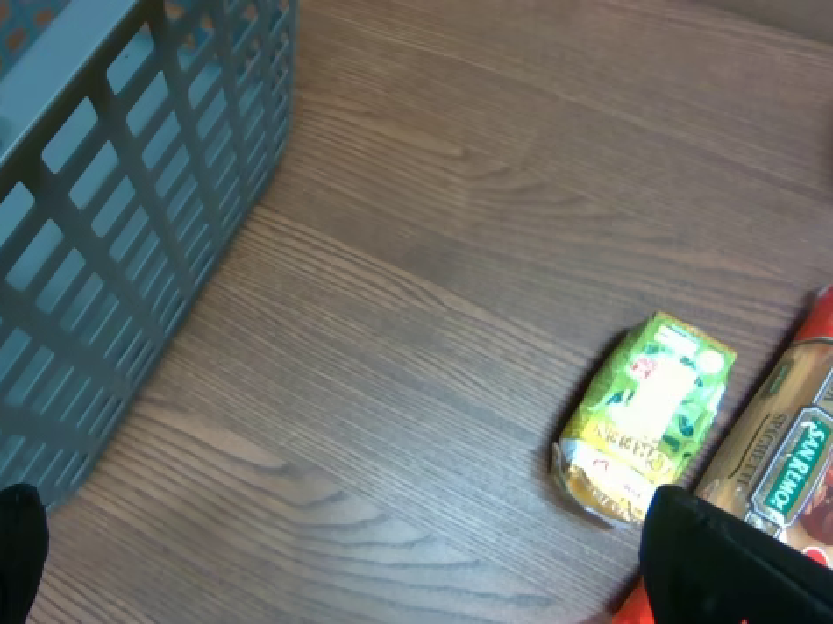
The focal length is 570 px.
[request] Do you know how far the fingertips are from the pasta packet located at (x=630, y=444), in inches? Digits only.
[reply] 12.3
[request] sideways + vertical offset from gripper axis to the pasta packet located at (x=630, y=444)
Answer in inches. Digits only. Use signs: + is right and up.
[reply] (7.1, -5.9)
